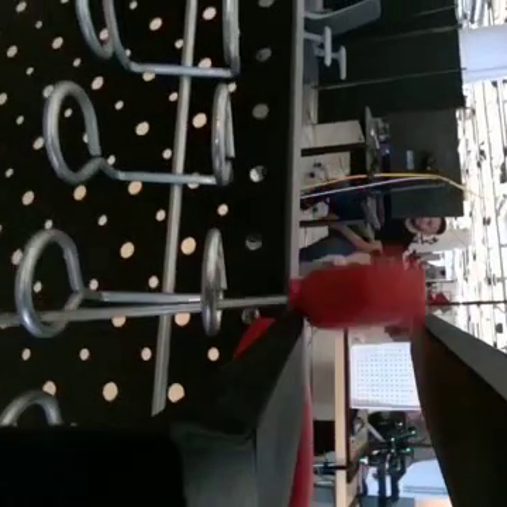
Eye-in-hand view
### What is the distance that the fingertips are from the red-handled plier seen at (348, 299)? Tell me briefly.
The red-handled plier seen at (348, 299) sits 14 millimetres from the gripper's fingertips.

